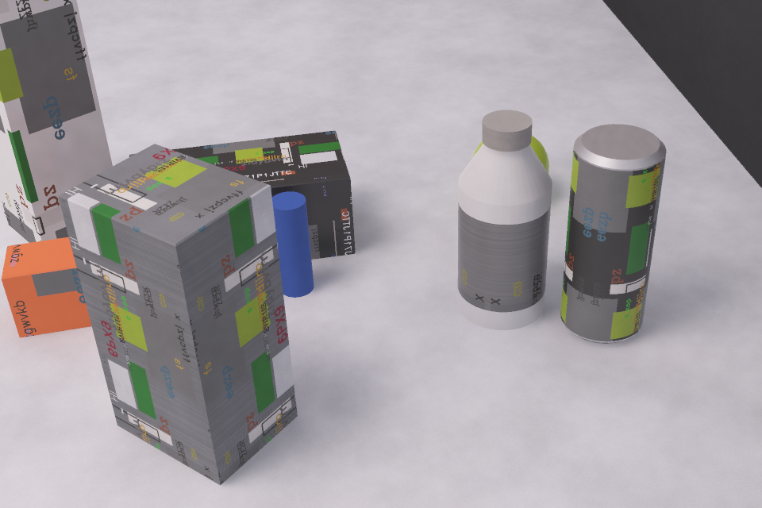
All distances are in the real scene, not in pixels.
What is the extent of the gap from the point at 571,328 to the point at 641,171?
0.125 m

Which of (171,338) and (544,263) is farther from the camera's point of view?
(544,263)

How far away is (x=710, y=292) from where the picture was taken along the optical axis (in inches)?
26.54

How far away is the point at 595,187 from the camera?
571 millimetres

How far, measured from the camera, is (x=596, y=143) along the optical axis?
576 millimetres

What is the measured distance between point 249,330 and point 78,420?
0.477ft

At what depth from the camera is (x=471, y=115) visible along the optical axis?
0.912 metres

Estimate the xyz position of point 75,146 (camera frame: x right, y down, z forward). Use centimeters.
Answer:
(-22.3, -7.9, 72.0)

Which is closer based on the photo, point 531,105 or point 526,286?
point 526,286

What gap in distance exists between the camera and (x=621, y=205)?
22.46 inches

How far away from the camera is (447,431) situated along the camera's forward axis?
1.882ft

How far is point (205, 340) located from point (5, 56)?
0.948 feet

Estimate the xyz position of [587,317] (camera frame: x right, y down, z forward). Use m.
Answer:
(0.130, 0.040, 0.621)

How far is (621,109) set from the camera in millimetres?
909

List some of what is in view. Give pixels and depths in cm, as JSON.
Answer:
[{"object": "can", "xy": [610, 231], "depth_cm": 58.1}, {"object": "box", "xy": [186, 305], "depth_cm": 47.5}]

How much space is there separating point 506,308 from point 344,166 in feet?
0.527

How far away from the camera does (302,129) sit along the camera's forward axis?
2.957ft

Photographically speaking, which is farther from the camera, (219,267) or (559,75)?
(559,75)
